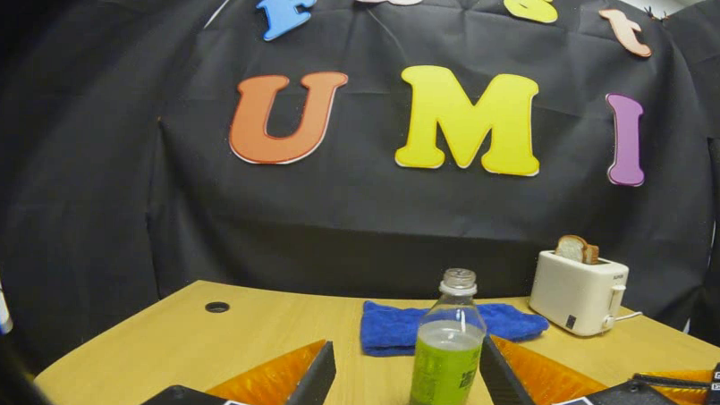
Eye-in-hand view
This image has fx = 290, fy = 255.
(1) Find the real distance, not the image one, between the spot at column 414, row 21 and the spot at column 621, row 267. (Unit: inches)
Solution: ~32.9 inches
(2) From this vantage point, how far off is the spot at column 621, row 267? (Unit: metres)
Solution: About 0.342 metres from the camera.
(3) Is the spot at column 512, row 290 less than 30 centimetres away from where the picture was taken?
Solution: Nope.
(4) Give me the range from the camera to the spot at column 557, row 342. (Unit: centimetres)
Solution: Somewhere near 34.1 centimetres.
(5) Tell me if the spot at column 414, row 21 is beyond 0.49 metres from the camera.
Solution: Yep.
